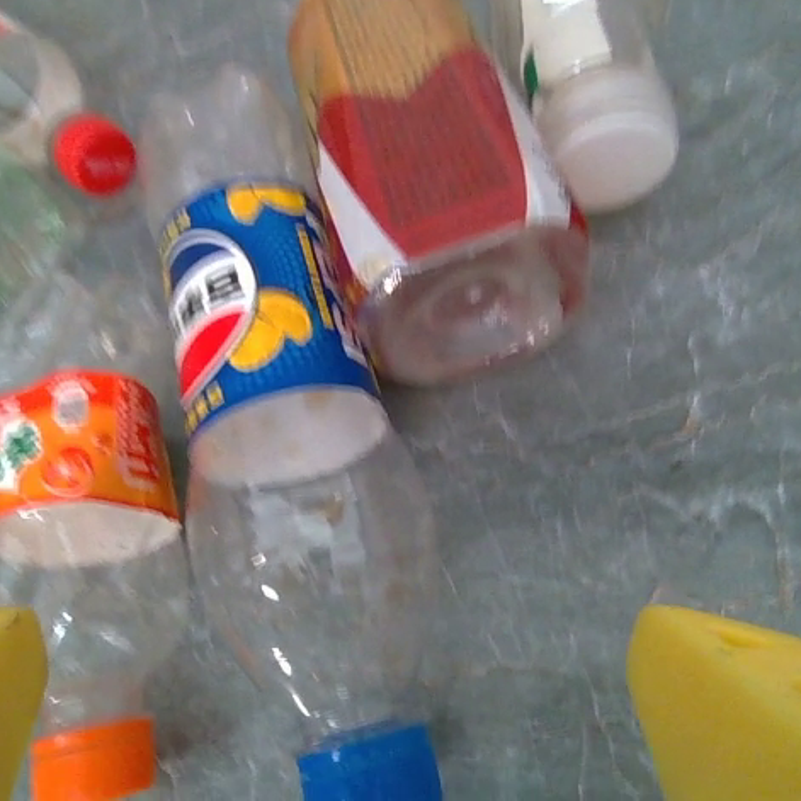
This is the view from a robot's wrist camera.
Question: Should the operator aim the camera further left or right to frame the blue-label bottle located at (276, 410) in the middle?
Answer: left

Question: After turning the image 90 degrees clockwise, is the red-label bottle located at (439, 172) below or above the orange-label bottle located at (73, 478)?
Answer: below

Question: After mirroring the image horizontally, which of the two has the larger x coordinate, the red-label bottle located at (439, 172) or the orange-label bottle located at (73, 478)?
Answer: the orange-label bottle

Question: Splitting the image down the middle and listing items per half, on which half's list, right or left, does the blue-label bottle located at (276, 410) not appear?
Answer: right

